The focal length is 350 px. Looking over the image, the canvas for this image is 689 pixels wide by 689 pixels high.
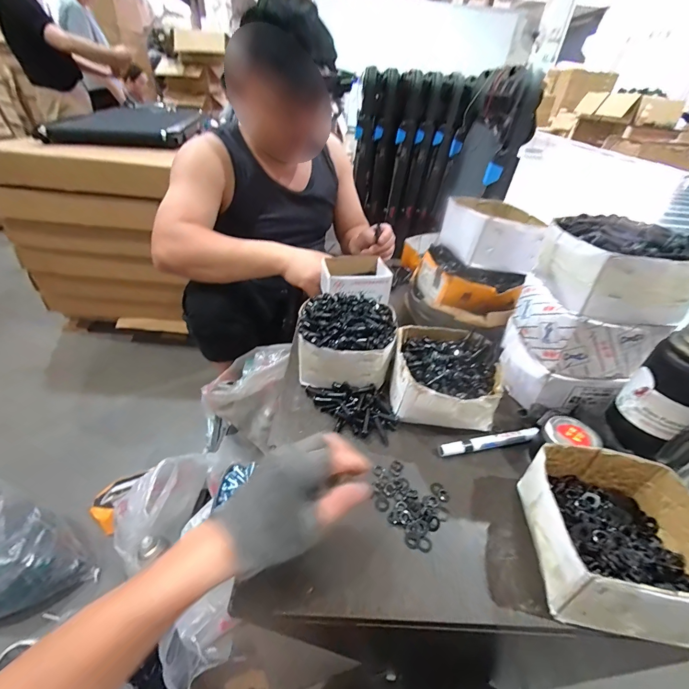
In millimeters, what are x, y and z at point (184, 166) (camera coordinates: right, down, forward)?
(-350, -391, 757)

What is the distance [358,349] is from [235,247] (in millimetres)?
369

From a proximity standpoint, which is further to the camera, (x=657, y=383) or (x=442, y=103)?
(x=442, y=103)

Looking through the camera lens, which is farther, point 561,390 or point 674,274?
point 561,390

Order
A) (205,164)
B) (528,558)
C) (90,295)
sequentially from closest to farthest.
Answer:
(528,558) < (205,164) < (90,295)

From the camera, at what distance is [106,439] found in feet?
3.768

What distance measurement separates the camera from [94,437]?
1.141 metres

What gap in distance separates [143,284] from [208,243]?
88.5 centimetres

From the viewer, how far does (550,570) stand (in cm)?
30.6

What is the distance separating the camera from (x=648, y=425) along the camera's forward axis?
0.385 m

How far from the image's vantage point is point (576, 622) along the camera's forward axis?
300mm

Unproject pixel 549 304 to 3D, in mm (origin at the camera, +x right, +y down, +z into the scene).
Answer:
(265, -52, 447)

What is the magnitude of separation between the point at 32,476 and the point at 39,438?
0.130 meters

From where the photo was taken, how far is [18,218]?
3.899 feet

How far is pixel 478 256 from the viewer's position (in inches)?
21.91

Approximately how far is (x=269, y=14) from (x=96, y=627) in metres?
0.913

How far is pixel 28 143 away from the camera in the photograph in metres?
1.165

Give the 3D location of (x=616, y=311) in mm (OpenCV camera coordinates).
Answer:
(308, -38, 392)

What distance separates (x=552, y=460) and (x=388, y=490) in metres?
0.185

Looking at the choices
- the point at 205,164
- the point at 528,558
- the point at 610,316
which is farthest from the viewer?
the point at 205,164

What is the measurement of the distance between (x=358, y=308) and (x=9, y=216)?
4.605ft

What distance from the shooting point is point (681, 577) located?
30.9 cm
